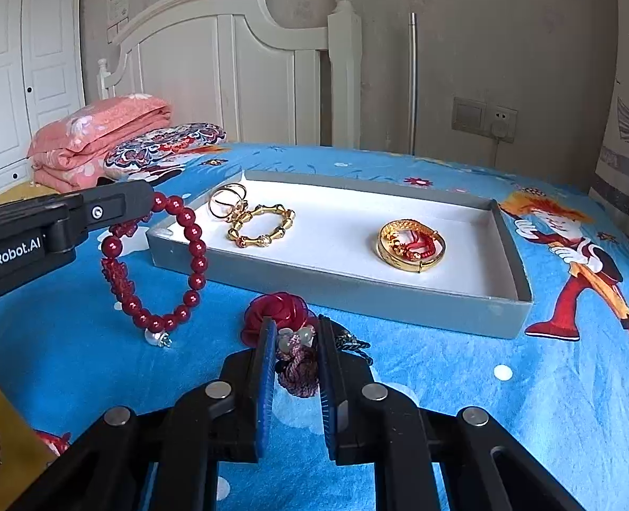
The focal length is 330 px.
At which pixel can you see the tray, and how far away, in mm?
(335, 278), 202 mm

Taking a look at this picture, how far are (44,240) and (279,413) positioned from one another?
13.3 centimetres

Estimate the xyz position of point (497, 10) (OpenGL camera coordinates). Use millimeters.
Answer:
(477, 608, -550)

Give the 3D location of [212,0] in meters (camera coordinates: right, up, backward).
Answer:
(-0.346, 0.902, -0.854)

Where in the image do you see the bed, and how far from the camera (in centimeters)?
(452, 402), 15.2 centimeters

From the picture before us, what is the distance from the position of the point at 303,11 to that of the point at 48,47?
184.3cm

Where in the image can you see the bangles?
(411, 242)

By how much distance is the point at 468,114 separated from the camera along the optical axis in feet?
2.407

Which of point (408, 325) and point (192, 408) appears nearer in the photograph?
point (192, 408)

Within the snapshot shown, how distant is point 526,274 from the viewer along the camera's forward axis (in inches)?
7.54

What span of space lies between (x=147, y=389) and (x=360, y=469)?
122 millimetres

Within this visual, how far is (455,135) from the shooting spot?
78.1 centimetres

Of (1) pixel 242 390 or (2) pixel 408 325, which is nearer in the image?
(1) pixel 242 390

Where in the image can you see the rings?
(230, 202)

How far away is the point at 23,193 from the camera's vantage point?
1032mm

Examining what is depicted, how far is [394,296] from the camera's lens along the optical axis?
0.640ft

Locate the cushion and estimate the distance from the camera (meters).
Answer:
(166, 146), 0.746 meters

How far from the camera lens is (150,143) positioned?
0.775m

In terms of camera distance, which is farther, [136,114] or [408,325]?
[136,114]

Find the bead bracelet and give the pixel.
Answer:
(158, 265)

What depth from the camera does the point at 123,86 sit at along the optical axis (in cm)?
131.9

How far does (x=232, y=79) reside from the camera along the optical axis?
0.991 metres

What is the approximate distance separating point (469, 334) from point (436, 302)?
0.038 metres
